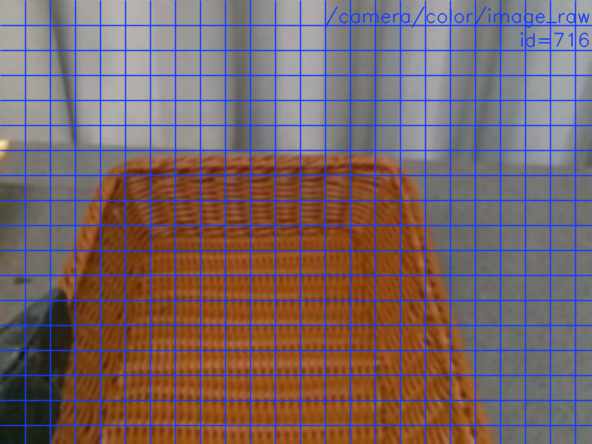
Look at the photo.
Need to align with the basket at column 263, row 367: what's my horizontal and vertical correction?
1.9 cm to the left; 26.4 cm down
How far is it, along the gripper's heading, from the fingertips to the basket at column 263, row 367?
23.0 cm
